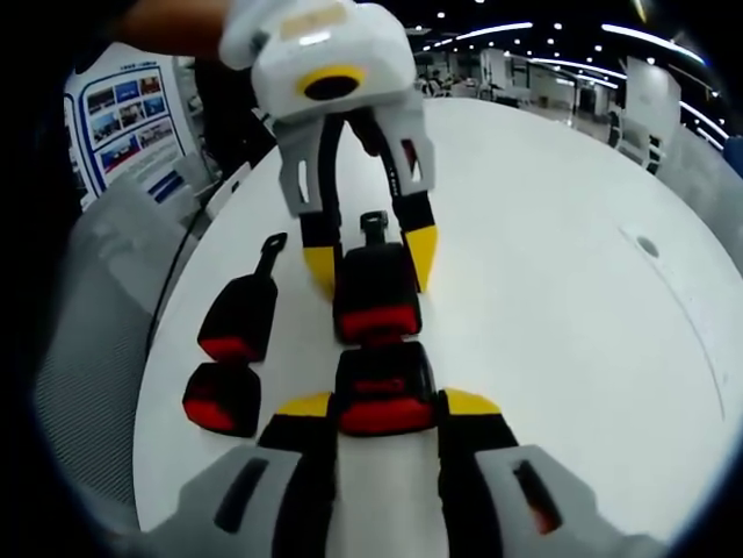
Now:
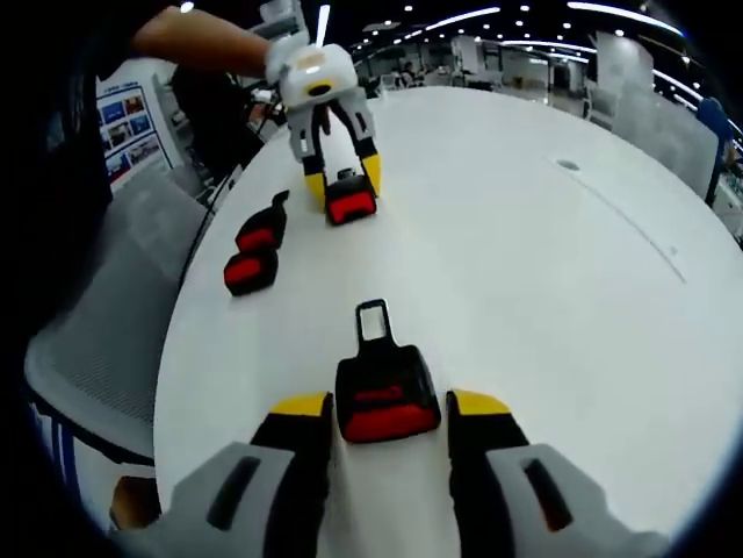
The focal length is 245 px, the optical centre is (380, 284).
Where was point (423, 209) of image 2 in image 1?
[491, 329]
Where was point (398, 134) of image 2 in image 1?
[439, 159]
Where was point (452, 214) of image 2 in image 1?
[532, 346]
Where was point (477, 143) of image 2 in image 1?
[543, 192]
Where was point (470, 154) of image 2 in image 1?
[540, 211]
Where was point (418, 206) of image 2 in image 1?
[484, 319]
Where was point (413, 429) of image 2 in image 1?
on the gripper
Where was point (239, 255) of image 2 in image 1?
[202, 378]
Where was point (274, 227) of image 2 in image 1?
[254, 328]
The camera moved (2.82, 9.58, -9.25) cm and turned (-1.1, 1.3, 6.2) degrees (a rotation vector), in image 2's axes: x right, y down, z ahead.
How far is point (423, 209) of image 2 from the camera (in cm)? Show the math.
Match in image 1: (491, 329)
Lens distortion: too large to triangulate
Estimated depth ≈ 24.2 cm
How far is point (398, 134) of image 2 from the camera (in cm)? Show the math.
Match in image 1: (439, 159)
Lens distortion: too large to triangulate
Estimated depth ≈ 45.1 cm
